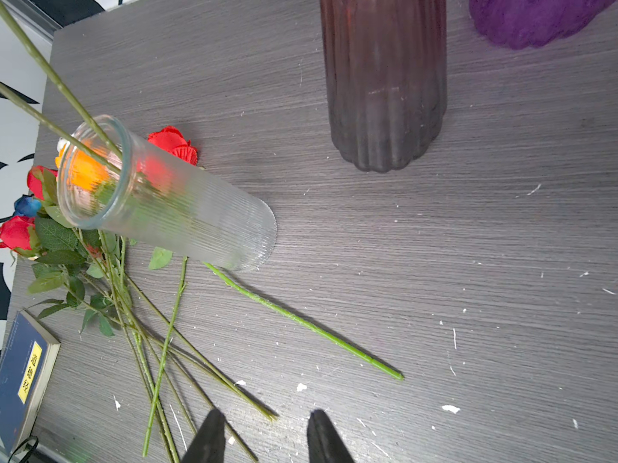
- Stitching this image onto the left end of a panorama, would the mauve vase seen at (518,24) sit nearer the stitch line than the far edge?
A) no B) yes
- B) yes
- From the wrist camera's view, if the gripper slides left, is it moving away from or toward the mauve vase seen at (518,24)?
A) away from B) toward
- A) away from
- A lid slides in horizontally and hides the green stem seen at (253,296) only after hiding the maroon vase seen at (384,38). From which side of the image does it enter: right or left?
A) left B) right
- B) right
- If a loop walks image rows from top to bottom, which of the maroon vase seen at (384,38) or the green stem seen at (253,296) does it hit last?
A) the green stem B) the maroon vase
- A) the green stem
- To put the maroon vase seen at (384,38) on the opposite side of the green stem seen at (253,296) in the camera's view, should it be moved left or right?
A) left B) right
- A) left
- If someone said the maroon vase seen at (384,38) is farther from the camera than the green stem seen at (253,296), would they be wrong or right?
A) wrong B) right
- A) wrong
